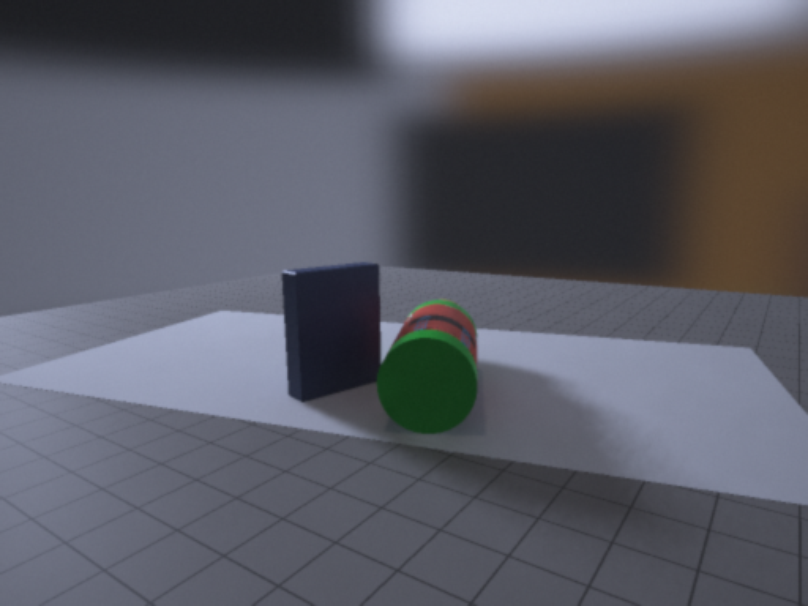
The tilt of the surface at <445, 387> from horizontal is 90°.
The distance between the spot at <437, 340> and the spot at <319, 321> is 2.9 inches.
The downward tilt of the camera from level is 11°.
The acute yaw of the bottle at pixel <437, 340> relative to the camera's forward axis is 7°.
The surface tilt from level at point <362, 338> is 90°.
